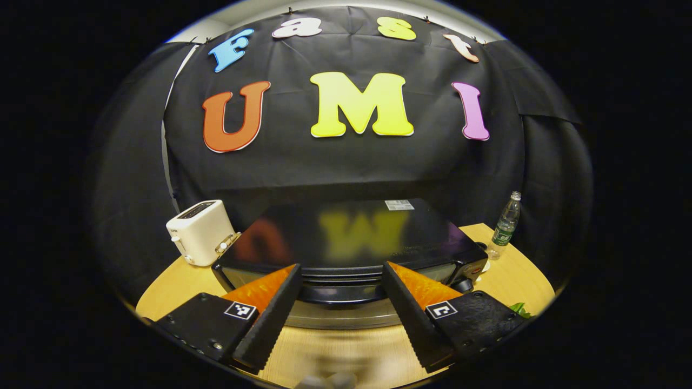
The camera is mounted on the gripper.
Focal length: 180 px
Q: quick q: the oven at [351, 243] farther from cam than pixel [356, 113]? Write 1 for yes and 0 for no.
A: 0
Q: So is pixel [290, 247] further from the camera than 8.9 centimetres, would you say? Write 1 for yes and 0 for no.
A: 1
